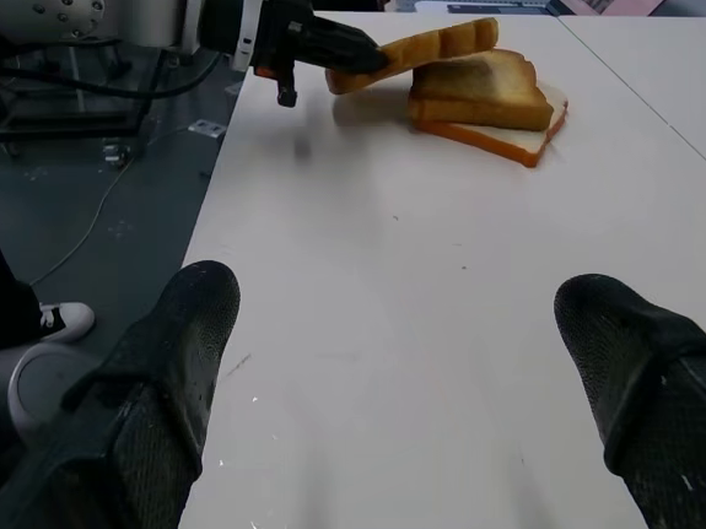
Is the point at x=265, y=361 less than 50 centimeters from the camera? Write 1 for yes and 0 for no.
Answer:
1
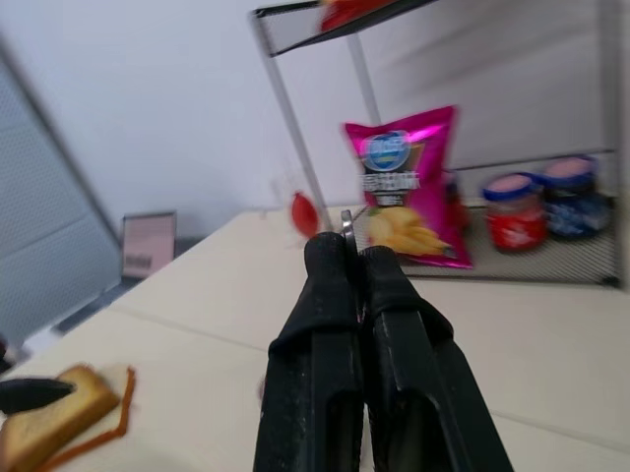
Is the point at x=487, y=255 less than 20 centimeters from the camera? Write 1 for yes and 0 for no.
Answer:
0
